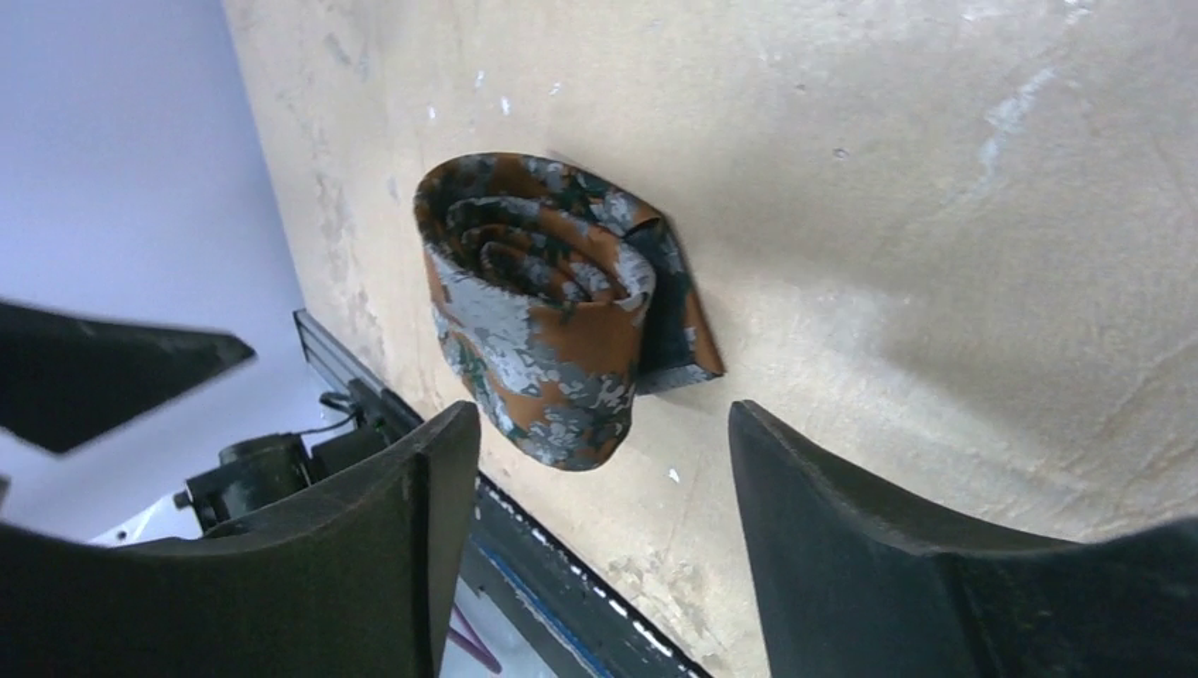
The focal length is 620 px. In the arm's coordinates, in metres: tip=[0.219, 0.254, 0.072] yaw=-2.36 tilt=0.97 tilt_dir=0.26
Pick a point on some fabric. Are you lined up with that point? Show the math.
Fabric: at (567, 314)
Going straight down, the gripper lands at: (767, 341)
Gap right in the picture ≈ -0.031 m
Gap up in the picture ≈ 0.013 m
Picture right, in the arm's axes = (cos(yaw), sin(yaw)) = (cos(-2.36), sin(-2.36)) = (-0.710, -0.704)
Picture up, in the arm's axes = (-sin(yaw), cos(yaw)) = (0.704, -0.710)
Move = gap right · picture right + gap up · picture up = -0.031 · (-0.710, -0.704) + 0.013 · (0.704, -0.710) = (0.031, 0.013) m
New position = tip + move = (0.219, 0.254) + (0.031, 0.013) = (0.250, 0.267) m
Distance to move = √(0.031² + 0.013²) = 0.034 m
Lined up (within 0.02 m)? 0.034 ≥ 0.02, so no
